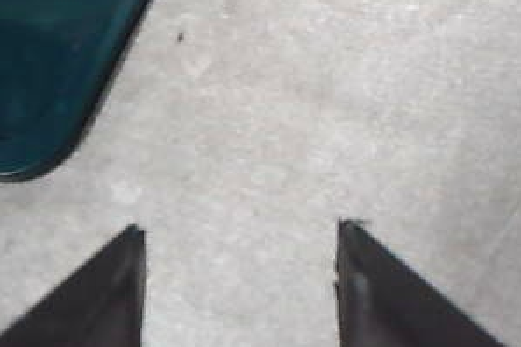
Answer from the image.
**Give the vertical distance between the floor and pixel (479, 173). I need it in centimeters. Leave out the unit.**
0.0

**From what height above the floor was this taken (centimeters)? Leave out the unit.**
25.8

